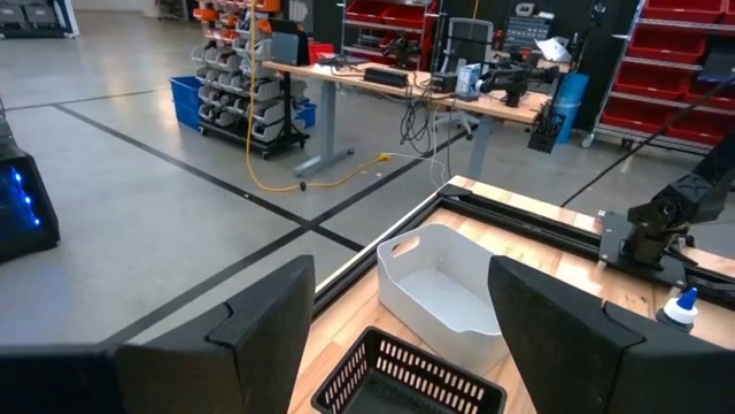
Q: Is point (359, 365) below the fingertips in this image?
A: Yes.
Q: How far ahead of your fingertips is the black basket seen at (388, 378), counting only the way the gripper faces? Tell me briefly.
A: That'd be 22.8 centimetres.
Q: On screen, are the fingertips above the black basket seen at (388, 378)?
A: Yes.
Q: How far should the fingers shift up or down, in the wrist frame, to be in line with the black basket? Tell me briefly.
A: That's 26.3 centimetres down, gripper frame.
